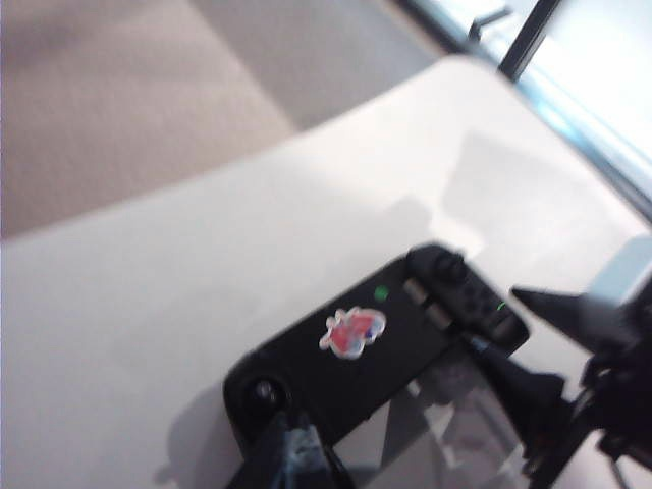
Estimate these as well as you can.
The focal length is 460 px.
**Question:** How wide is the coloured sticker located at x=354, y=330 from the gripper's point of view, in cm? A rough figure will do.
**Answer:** 4 cm

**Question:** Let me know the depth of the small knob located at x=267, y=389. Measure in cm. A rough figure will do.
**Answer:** 29 cm

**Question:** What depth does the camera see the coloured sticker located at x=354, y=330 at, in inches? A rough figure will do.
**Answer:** 13 in

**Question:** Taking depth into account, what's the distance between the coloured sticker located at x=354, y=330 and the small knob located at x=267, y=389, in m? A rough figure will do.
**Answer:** 0.08 m

